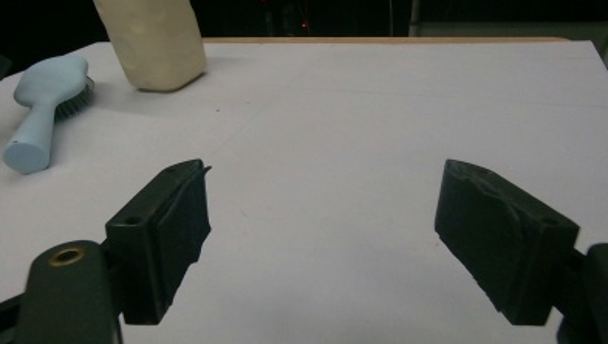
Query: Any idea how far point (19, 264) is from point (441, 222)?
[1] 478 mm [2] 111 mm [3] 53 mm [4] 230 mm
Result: 4
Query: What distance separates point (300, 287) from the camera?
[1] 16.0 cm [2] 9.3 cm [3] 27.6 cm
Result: 1
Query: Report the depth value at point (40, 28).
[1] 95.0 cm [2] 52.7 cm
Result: 1
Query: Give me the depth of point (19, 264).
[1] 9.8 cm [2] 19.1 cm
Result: 2
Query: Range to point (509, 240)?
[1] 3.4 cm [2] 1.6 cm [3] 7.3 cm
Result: 3
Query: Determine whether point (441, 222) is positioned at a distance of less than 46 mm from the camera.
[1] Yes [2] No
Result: 2
